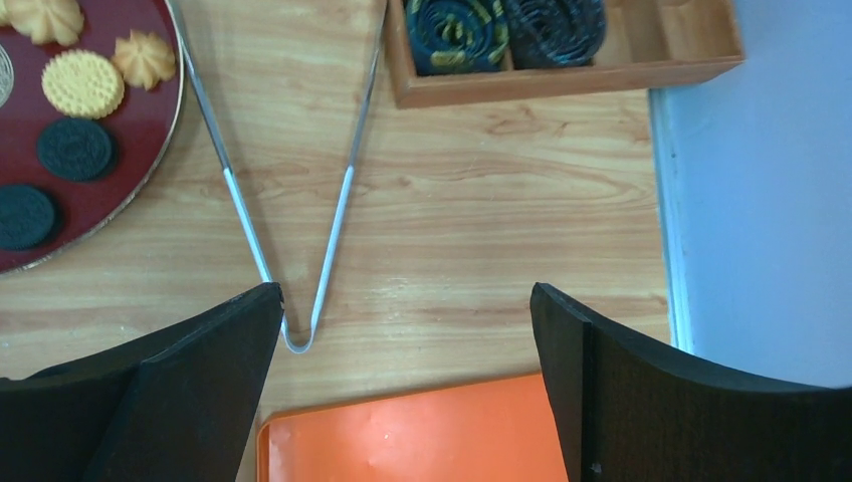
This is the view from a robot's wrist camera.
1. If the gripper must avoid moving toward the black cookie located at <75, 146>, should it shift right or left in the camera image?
right
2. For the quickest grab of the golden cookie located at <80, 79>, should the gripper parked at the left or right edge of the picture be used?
left
